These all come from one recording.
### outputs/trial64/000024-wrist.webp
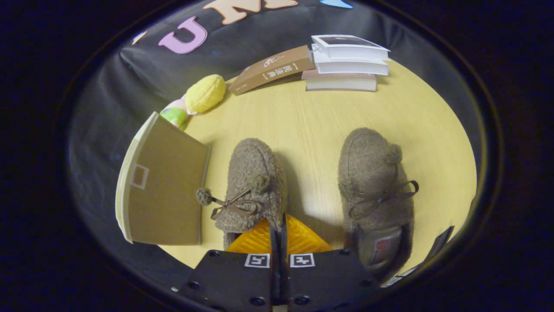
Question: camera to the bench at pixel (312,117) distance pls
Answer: 25.8cm

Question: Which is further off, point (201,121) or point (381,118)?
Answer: Point (201,121)

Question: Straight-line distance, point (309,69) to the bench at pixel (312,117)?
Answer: 16.0cm

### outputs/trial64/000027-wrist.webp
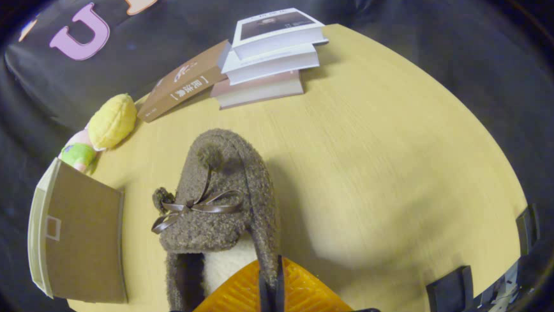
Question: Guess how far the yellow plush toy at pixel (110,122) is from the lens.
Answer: 41.2cm

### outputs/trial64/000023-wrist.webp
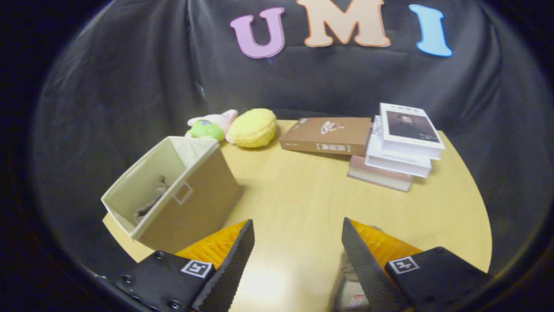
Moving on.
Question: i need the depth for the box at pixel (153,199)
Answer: 38.6cm

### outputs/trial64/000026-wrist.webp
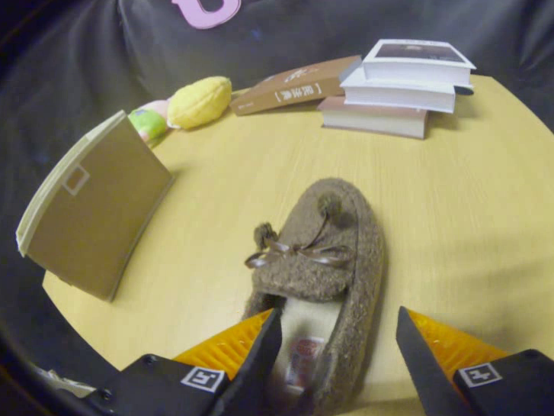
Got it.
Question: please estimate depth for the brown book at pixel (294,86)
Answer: 40.3cm

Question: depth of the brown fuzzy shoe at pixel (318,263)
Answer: 16.3cm

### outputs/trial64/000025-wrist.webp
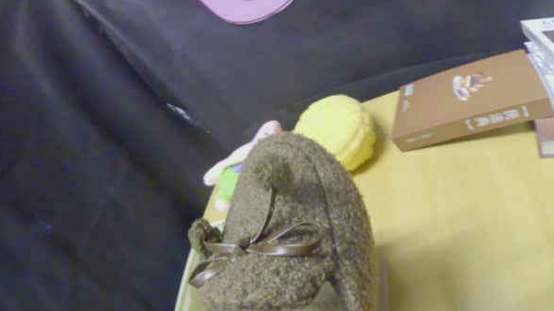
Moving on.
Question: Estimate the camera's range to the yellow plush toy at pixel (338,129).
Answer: 50.3cm

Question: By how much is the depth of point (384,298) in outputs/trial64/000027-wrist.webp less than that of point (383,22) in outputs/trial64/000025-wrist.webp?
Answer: 51.8cm

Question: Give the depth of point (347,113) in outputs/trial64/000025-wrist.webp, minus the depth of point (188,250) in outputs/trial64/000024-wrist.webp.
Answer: 29.2cm

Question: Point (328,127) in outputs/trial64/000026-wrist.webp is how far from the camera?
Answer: 38.3cm

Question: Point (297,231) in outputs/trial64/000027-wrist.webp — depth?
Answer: 23.3cm

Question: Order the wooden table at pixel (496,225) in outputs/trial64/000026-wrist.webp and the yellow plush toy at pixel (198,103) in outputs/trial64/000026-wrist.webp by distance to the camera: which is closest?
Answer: The wooden table

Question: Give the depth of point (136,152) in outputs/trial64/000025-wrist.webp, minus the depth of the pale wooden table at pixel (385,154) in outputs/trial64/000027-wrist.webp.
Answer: 61.7cm

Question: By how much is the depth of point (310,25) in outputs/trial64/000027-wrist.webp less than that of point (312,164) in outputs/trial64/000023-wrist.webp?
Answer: 18.5cm

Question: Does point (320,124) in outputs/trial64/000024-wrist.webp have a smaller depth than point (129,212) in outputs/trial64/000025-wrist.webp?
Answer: Yep

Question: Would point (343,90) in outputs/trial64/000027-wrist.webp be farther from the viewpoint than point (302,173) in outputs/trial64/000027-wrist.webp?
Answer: Yep

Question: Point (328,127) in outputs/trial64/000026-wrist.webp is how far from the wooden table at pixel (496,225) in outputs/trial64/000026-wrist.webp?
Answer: 29.9cm

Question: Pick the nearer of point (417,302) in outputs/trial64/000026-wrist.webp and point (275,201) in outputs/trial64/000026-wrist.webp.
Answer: Point (417,302) in outputs/trial64/000026-wrist.webp

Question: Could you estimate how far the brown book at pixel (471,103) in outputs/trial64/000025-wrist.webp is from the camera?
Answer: 40.8cm

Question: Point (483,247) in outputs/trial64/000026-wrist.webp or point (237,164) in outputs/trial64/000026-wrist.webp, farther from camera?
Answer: Point (237,164) in outputs/trial64/000026-wrist.webp

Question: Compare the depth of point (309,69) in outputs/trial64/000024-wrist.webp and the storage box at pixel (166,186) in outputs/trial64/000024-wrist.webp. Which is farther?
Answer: Point (309,69) in outputs/trial64/000024-wrist.webp

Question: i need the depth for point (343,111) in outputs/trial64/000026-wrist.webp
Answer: 34.9cm

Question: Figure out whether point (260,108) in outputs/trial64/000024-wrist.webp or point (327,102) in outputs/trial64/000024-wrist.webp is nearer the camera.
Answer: Point (327,102) in outputs/trial64/000024-wrist.webp

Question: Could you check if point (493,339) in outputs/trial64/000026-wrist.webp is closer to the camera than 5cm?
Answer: Nope

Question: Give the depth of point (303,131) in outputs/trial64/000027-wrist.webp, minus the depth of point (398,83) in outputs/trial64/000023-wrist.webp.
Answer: -25.0cm

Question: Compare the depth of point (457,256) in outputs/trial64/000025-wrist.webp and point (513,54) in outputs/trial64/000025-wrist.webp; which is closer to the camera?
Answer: Point (457,256) in outputs/trial64/000025-wrist.webp

